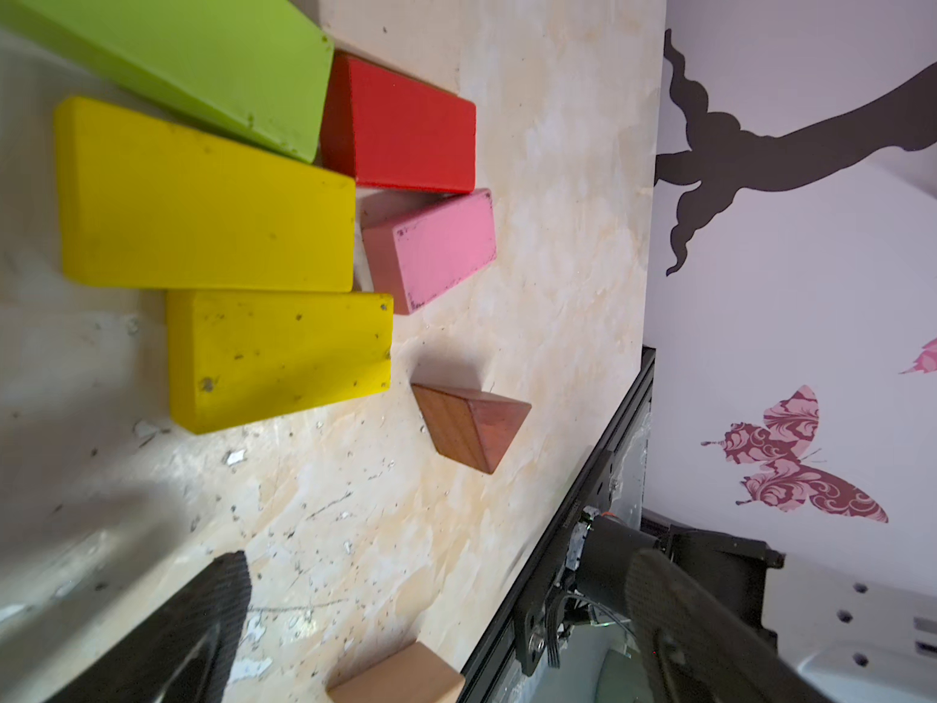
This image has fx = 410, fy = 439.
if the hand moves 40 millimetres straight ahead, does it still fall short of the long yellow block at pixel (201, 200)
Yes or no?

No

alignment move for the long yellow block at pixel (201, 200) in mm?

Left by 47 millimetres; up by 76 millimetres

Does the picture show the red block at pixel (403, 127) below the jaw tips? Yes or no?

No

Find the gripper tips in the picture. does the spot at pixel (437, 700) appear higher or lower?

Lower

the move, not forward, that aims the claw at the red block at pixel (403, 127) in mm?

Left by 9 millimetres; up by 88 millimetres

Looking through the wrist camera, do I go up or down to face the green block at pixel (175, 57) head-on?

Up

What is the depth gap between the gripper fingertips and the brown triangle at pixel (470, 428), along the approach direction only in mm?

Around 67 millimetres

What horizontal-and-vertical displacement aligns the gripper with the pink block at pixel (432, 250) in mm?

Left by 1 millimetre; up by 53 millimetres

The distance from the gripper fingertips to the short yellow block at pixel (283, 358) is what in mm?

Around 61 millimetres

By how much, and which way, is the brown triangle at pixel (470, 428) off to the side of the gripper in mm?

Right by 14 millimetres

